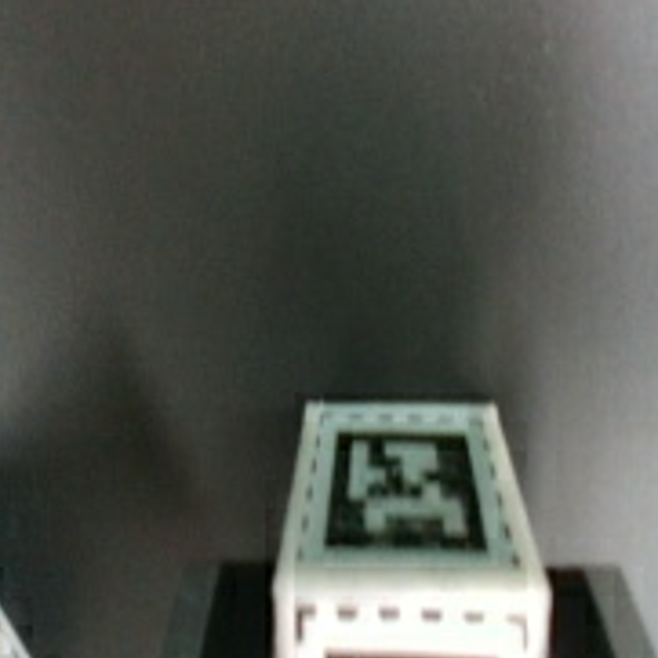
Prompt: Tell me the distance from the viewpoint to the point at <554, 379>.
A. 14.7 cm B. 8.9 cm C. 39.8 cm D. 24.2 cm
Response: B

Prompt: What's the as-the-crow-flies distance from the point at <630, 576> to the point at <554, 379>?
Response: 2.4 cm

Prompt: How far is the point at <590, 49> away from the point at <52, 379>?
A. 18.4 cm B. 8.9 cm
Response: B

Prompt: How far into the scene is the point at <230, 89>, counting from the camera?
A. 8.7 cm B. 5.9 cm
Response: A

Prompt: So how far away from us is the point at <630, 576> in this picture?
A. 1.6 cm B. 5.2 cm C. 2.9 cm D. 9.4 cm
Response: D

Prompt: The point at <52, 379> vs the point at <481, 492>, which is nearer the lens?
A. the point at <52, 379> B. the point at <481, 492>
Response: B

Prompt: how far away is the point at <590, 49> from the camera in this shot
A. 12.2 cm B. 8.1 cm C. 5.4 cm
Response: B

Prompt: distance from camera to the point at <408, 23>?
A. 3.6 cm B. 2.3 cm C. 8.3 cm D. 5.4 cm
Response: C

